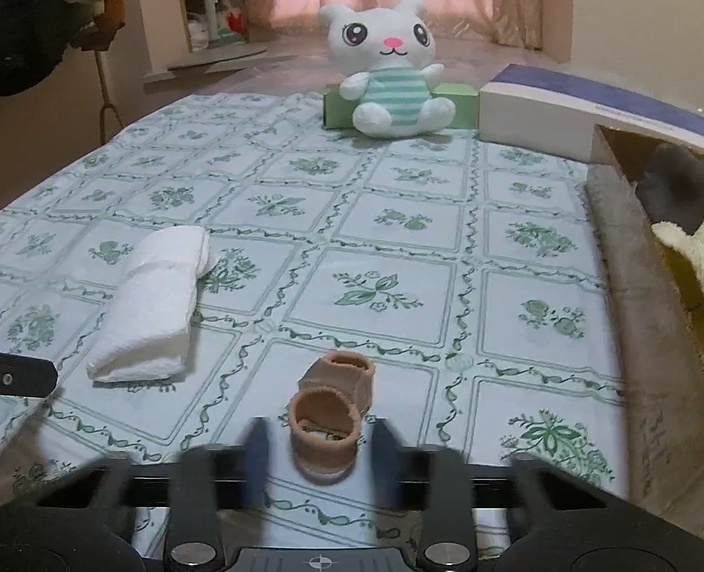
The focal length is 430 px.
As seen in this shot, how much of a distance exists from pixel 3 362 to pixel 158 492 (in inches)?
4.65

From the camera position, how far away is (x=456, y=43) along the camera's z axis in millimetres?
1529

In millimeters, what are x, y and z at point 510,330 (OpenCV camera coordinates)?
(82, 22, 214)

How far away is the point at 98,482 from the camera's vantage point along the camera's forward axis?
0.231ft

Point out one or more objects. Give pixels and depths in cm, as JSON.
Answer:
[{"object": "white plush cat", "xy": [394, 69], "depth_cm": 41.9}, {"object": "white-and-blue box", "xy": [541, 109], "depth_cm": 40.5}, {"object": "green box", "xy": [338, 109], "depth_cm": 48.2}, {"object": "cardboard box", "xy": [628, 283], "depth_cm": 20.2}]

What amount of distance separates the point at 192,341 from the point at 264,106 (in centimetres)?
48.5

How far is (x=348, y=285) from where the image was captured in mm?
247

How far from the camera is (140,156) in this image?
45.6 centimetres

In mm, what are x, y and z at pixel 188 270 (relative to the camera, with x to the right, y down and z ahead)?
(-89, -10, 226)

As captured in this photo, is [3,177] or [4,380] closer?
[4,380]

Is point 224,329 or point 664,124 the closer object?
point 224,329

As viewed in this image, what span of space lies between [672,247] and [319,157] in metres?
0.33

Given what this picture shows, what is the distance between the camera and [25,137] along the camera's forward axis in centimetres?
103.1

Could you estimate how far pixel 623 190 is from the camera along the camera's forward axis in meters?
0.23

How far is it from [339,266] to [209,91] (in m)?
0.60

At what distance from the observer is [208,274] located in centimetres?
26.1

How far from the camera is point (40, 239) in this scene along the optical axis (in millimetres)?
318

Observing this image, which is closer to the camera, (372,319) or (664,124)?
(372,319)
